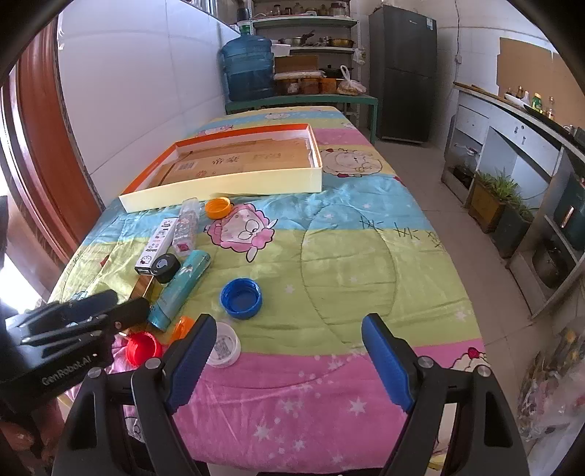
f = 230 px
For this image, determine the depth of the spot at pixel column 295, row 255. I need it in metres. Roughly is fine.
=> Approximately 0.20 metres.
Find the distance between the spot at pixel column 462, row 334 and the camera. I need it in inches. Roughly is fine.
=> Approximately 5 inches.
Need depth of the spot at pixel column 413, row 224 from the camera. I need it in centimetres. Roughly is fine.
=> Approximately 22 centimetres.
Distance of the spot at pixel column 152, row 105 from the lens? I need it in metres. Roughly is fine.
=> Approximately 0.40 metres.
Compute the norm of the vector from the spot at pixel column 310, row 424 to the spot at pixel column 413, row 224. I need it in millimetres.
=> Approximately 215 millimetres.
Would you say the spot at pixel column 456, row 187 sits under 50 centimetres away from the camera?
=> Nope.
